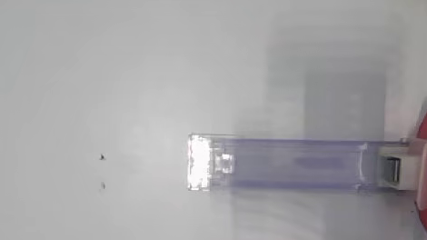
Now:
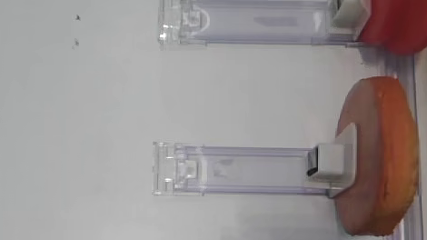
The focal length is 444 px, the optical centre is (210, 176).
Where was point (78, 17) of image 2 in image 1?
[102, 157]
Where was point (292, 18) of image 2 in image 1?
[337, 162]
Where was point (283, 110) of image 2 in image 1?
out of view
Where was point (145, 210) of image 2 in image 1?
out of view
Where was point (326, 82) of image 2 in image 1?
[370, 234]
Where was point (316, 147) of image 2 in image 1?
out of view
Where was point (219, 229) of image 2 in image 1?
out of view
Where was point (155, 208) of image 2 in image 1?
out of view
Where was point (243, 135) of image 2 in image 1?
out of view
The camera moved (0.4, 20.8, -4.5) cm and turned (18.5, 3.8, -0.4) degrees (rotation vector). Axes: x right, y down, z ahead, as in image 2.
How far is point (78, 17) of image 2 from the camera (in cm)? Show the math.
Same point in image 1: (102, 157)
Lens distortion: small
With the camera's turn undone = (102, 157) rotated by (-18.5, -3.8, 0.4) degrees = (65, 304)
Parallax in y = 304 − 17 = 287 px
Pixels from centre = 304 − 176 = 128 px
Depth = (focal length × move down − pixels from centre × move ahead) / parallax = (444 × 20.8 − 128 × (-4.5)) / 287 = (9235.2 − (-576)) / 287 = 9811.2 / 287 = 34.2 cm
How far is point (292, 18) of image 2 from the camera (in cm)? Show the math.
Same point in image 1: (337, 162)
Lens distortion: small
With the camera's turn undone = (337, 162) rotated by (-18.5, -3.8, 0.4) degrees = (310, 309)
Parallax in y = 309 − 18 = 291 px
Pixels from centre = 309 − 176 = 133 px
Depth = (focal length × move down − pixels from centre × move ahead) / parallax = (444 × 20.8 − 133 × (-4.5)) / 291 = (9235.2 − (-598.5)) / 291 = 9833.7 / 291 = 33.8 cm
